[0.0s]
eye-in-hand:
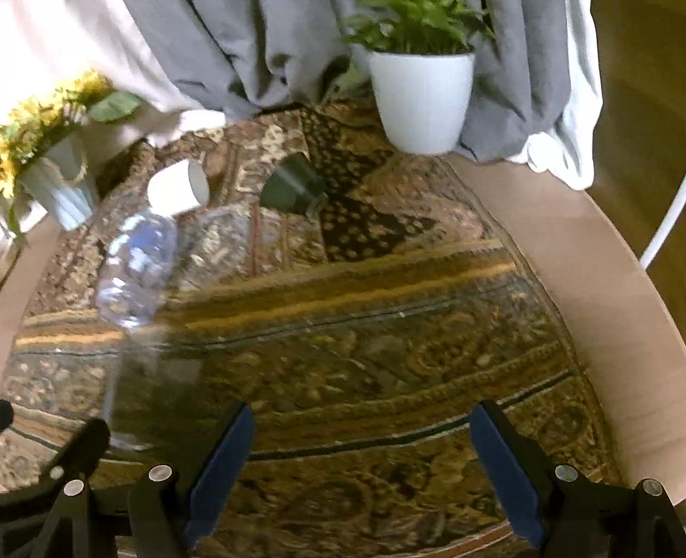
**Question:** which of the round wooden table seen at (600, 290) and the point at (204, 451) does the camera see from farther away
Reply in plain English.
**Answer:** The round wooden table seen at (600, 290) is the farther one.

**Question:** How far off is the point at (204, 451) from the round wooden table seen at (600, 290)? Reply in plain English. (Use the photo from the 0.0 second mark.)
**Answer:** Approximately 343mm.

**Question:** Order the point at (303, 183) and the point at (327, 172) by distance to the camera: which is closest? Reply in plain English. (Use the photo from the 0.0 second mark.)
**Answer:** It's the point at (303, 183).

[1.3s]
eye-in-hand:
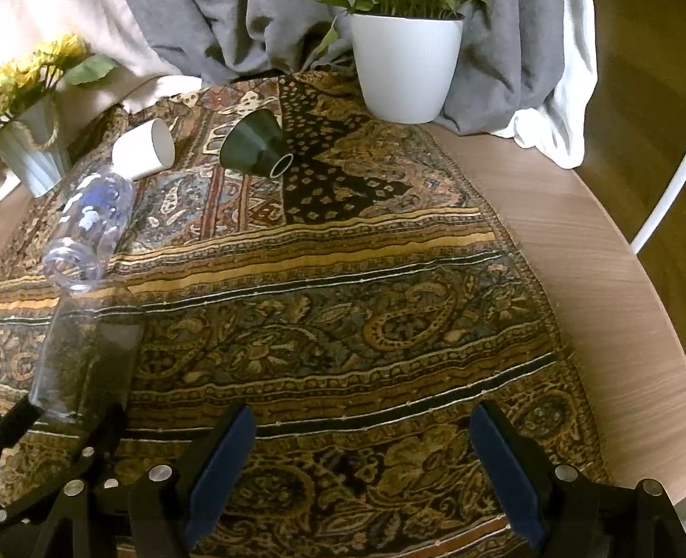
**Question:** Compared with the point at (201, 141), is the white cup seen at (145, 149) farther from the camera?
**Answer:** No

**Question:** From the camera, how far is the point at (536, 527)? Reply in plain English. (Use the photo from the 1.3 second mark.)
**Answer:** Roughly 50mm from the viewpoint.

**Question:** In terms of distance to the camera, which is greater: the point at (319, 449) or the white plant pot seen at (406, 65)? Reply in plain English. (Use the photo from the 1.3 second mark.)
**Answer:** The white plant pot seen at (406, 65) sits farther back.

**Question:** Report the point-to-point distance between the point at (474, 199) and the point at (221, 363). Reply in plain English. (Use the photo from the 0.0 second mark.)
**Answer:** About 315mm.

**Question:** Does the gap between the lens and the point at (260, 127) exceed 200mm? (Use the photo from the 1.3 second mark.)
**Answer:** Yes

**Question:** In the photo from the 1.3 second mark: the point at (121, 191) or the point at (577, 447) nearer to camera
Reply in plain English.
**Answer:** The point at (577, 447) is nearer the lens.

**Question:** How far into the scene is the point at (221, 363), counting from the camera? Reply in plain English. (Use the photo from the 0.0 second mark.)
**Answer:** About 250mm.

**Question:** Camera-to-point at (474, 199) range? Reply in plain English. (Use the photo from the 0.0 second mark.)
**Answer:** Maybe 359mm.

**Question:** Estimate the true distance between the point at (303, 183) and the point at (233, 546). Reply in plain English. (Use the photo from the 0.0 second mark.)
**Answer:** Looks like 324mm.

